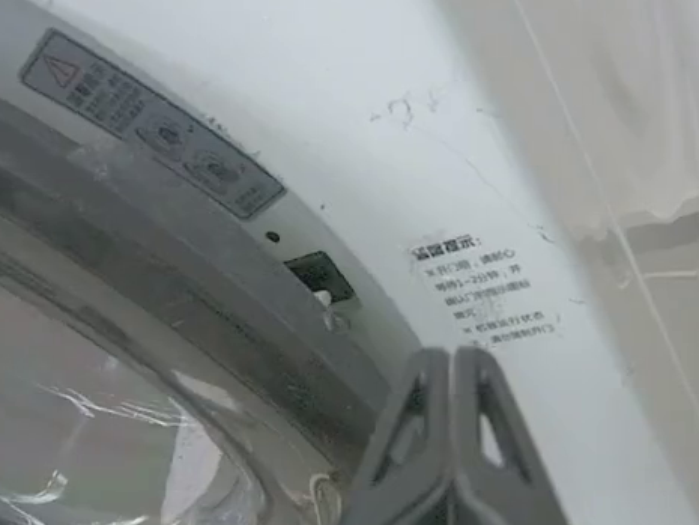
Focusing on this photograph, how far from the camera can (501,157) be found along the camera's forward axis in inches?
6.72

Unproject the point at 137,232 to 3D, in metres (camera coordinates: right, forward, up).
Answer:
(-0.047, 0.174, 0.006)

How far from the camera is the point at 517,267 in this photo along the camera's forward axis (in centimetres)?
18.6

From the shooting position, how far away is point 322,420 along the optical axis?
0.20 meters

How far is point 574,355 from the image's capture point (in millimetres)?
202

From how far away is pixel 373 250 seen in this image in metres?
0.19

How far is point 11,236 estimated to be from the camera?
0.17 meters

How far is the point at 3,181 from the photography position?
6.51 inches

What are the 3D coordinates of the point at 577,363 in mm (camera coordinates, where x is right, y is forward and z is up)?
(65, 203, -28)

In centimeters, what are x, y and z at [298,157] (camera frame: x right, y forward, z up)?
(-1.2, 18.2, 2.5)

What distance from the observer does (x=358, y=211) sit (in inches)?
7.38

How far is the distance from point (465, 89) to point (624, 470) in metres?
0.14

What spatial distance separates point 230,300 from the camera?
182 millimetres
